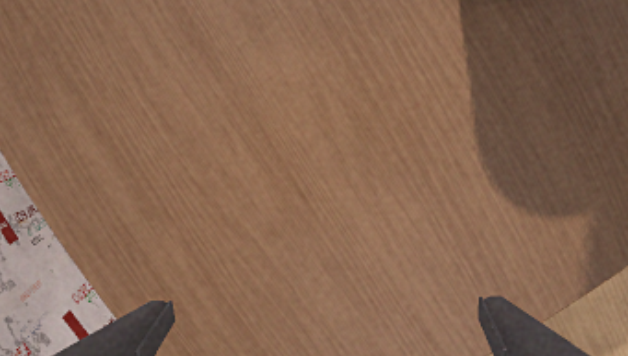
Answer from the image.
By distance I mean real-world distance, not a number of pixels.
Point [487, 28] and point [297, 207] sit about 10.8 centimetres from each other.
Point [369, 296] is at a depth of 23.9 centimetres.
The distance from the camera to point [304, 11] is 21.7 centimetres.
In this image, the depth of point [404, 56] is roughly 21.9 centimetres.
